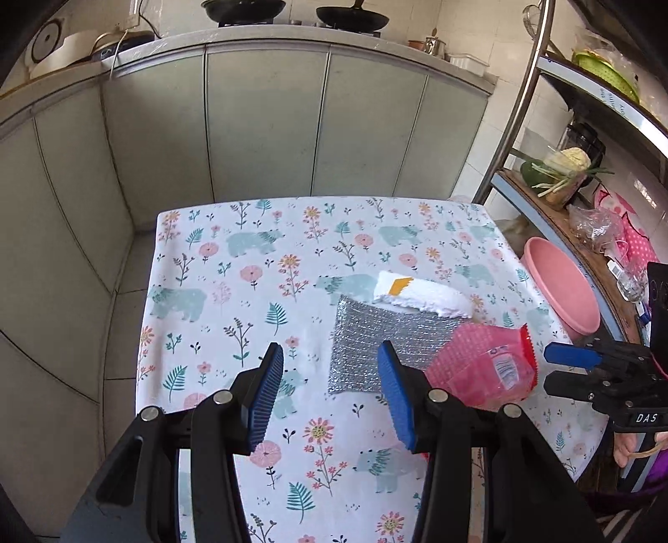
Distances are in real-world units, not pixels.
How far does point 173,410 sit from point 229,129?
856mm

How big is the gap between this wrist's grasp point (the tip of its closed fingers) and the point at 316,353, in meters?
0.079

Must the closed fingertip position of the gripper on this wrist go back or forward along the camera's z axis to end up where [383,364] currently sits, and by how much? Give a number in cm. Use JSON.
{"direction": "back", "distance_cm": 2.3}

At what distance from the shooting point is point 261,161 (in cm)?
83.9

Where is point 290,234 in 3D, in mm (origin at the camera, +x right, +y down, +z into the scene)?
(-48, -57, 290)

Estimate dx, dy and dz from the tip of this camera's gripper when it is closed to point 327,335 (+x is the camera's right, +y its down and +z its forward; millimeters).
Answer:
(-4, 9, 88)

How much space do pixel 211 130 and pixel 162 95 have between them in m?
0.230

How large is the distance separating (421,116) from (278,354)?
1.090m

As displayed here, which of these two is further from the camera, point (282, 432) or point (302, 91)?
point (302, 91)

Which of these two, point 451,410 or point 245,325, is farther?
point 245,325

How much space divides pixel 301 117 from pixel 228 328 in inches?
32.34

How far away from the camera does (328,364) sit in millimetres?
201

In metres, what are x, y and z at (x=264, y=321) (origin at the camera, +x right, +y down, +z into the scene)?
(-0.058, 0.033, 0.216)

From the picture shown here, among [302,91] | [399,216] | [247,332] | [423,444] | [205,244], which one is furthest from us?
[302,91]

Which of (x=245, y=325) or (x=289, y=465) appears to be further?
(x=245, y=325)

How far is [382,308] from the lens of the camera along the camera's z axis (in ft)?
0.776

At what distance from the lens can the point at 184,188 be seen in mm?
808

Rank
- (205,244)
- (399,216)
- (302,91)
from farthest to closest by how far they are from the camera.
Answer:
(302,91) > (399,216) > (205,244)

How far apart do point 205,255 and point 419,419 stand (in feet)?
0.840

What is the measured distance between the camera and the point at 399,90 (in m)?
0.736

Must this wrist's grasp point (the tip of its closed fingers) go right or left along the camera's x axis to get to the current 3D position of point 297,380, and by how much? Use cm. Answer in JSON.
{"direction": "left", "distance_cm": 2.6}

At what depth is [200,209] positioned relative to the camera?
0.281m

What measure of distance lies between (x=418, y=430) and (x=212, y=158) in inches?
37.90

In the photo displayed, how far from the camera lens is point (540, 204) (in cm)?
46.2

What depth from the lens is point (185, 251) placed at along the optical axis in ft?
0.820

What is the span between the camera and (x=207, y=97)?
585 millimetres

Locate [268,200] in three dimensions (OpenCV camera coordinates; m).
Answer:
(-0.081, -0.107, 0.309)
